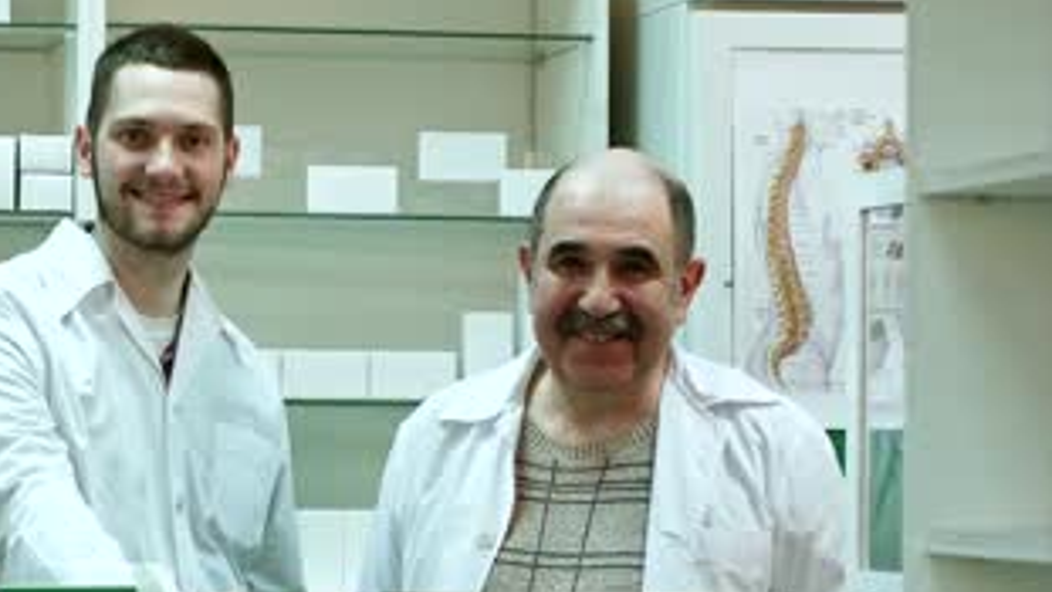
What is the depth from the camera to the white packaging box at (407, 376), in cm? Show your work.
Opposite edges: (369, 375), (456, 375)
Actual span across the line of sight ≈ 16.5 cm
Apparent span = 456 − 369 = 87 px
Focal length ≈ 2820 px
Distance = focal length × actual span / apparent span = 2820 × 16.5 / 87 = 534.8 cm
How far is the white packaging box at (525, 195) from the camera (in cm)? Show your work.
Opposite edges: (501, 173), (553, 173)
Actual span across the line of sight ≈ 9.9 cm
Apparent span = 553 − 501 = 52 px
Distance = focal length × actual span / apparent span = 2820 × 9.9 / 52 = 536.9 cm
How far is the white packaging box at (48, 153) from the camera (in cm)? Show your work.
Opposite edges: (18, 153), (72, 153)
Actual span across the line of sight ≈ 9.9 cm
Apparent span = 72 − 18 = 54 px
Distance = focal length × actual span / apparent span = 2820 × 9.9 / 54 = 517.0 cm
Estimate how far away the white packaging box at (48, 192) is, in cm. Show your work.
Opposite edges: (18, 192), (72, 192)
Actual span across the line of sight ≈ 9.8 cm
Apparent span = 72 − 18 = 54 px
Distance = focal length × actual span / apparent span = 2820 × 9.8 / 54 = 511.8 cm
